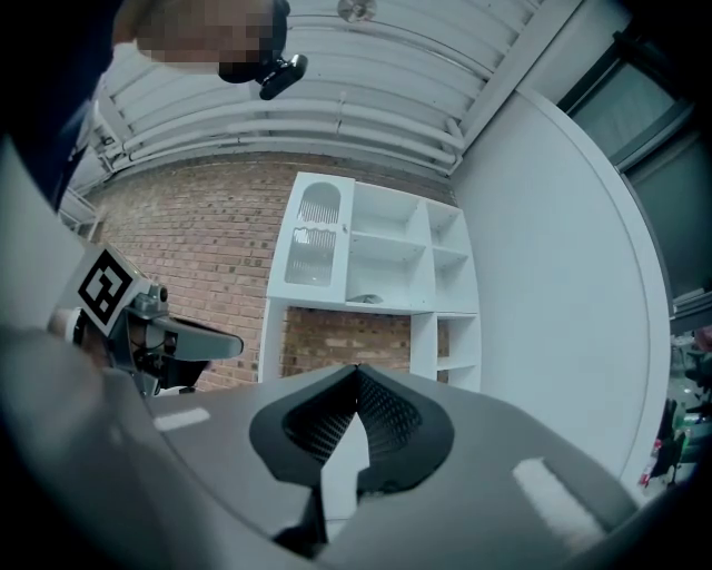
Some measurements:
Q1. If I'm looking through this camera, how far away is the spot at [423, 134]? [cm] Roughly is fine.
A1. 94 cm, roughly.

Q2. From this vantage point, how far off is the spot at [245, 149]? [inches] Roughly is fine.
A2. Around 43 in.

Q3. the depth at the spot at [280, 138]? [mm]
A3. It's about 1001 mm away.

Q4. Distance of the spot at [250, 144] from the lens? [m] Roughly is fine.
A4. Approximately 1.07 m.

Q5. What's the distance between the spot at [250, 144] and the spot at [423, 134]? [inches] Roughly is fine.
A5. Close to 56 in.

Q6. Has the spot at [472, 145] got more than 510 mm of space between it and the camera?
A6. Yes.

